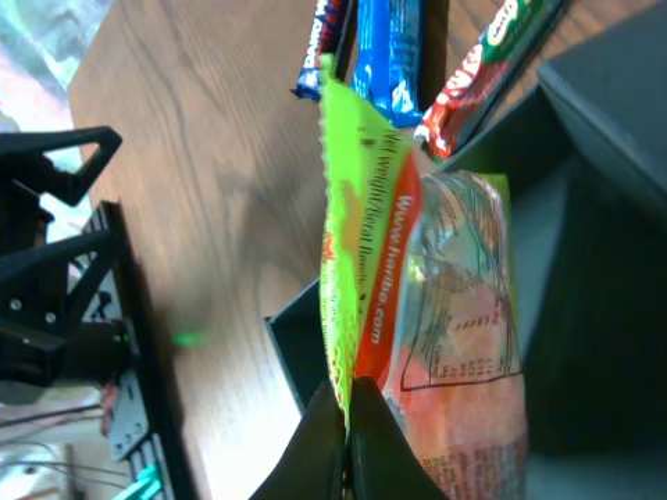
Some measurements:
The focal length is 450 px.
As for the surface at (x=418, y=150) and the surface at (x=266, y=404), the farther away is the surface at (x=266, y=404).
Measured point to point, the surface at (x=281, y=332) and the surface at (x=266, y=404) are 129 millimetres apart.
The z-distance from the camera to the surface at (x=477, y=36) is 288 millimetres.
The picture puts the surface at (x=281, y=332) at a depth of 250 millimetres.
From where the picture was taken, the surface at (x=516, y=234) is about 250 millimetres away.
